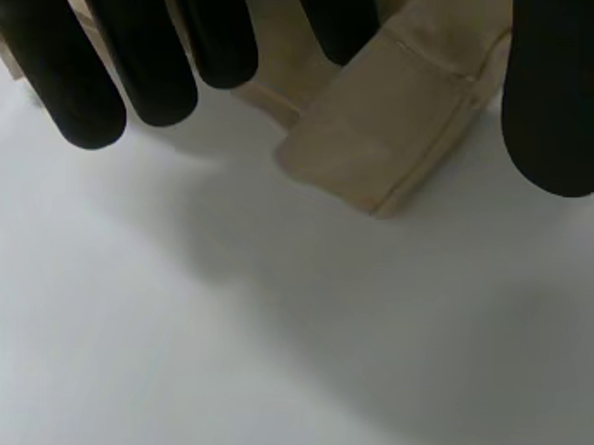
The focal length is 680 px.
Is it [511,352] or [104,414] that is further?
[104,414]

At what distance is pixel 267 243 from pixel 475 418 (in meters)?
0.07

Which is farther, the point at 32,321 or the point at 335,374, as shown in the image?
the point at 32,321

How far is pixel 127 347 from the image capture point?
0.18 metres

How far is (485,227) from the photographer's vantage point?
132 millimetres

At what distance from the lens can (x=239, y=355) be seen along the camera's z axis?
15.5 cm

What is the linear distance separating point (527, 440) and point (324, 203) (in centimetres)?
6.9

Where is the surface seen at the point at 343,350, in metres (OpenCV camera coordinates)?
(0.009, 0.025, 0.137)

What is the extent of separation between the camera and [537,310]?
0.12m

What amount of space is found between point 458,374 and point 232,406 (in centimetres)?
5.2

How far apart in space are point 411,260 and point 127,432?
83 mm

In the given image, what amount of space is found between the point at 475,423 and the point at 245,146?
10.2 centimetres

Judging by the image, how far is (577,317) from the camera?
116mm

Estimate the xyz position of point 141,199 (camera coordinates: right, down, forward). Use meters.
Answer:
(-0.048, -0.007, 0.211)

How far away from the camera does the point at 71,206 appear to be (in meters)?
0.24

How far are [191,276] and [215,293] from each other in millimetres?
13

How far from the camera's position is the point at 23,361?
0.694ft

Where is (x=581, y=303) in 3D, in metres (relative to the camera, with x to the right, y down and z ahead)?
(0.048, 0.014, 0.116)

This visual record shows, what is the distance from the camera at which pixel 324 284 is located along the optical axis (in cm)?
14.7

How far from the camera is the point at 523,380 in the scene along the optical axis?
0.12 metres

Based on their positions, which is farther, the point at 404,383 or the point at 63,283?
the point at 63,283
